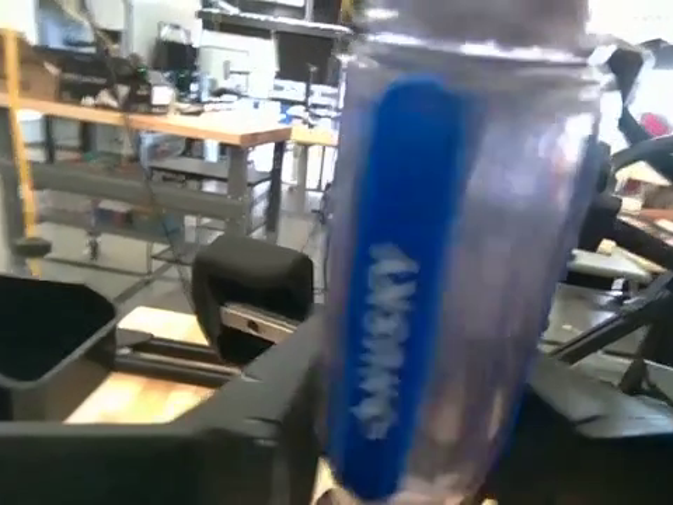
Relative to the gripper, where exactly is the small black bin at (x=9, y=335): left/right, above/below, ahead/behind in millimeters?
240 mm to the left; 94 mm down; 163 mm forward.
